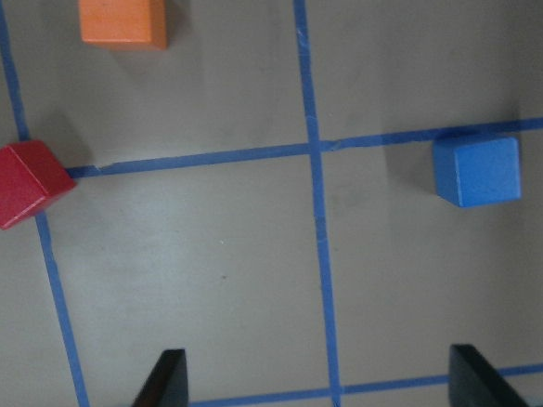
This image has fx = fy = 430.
To pan the camera from the blue block at <476, 167> toward the red block at <26, 177>, which way should it turn, left or right? Return JSON.
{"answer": "left"}

Shifting my gaze from the blue block at <476, 167> to the red block at <26, 177> in this shot, do my eyes move right or left? Return JSON.
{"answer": "left"}

